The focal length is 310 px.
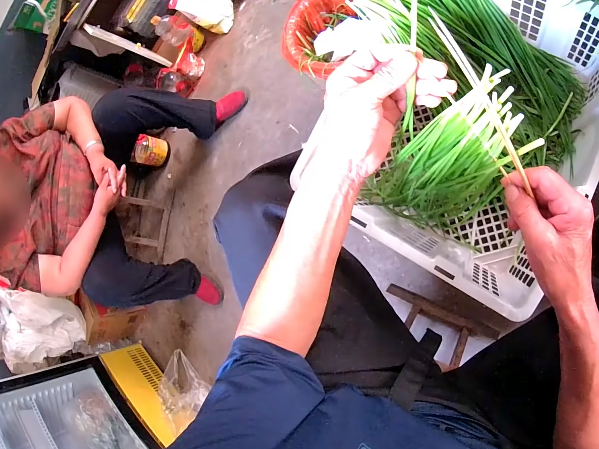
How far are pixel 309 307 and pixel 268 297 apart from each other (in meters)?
0.043

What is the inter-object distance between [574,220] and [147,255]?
53.58 inches

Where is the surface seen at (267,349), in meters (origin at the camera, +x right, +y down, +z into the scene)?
(-0.037, 0.126, 0.298)

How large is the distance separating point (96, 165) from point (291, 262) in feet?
2.301

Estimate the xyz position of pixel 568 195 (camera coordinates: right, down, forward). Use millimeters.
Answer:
(196, -25, 164)

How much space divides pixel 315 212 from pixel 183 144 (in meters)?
1.034

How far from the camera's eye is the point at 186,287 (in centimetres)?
97.4

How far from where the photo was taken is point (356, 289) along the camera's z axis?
0.395m

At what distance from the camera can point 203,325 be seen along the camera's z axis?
3.389 feet

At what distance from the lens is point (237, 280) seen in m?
0.358

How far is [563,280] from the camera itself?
6.59 inches

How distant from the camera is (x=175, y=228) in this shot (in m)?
1.154

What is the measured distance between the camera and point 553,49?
1.099ft

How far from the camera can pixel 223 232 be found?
14.16 inches

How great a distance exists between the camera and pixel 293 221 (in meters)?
0.287

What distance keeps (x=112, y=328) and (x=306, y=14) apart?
1.285 meters

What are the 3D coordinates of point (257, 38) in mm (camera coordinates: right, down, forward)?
(-181, -670, 977)
